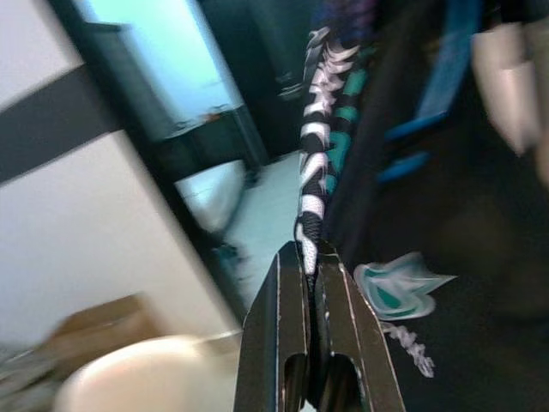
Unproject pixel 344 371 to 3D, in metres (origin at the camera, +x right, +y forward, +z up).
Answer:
(0.013, 0.066, -0.031)

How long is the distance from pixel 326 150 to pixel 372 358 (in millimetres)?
64

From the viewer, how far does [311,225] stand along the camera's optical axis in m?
0.092

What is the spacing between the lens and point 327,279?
0.081 m

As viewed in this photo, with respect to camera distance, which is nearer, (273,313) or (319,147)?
(273,313)

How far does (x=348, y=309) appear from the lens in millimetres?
74

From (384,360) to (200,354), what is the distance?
44.1 centimetres

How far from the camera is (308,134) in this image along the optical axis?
0.368ft

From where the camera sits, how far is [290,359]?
64mm

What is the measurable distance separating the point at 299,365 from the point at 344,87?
101 mm

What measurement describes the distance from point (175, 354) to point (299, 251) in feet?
1.457

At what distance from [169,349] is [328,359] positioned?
0.462 meters

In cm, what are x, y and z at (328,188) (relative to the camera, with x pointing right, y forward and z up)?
(1.6, 10.6, 0.5)

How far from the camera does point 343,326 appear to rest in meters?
0.071

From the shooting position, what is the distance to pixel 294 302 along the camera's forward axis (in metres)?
0.074

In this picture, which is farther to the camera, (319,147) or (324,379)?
(319,147)

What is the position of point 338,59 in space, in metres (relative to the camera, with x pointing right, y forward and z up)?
(0.024, 0.132, 0.056)

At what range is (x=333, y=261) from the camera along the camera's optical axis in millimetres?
86

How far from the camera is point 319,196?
0.098 meters
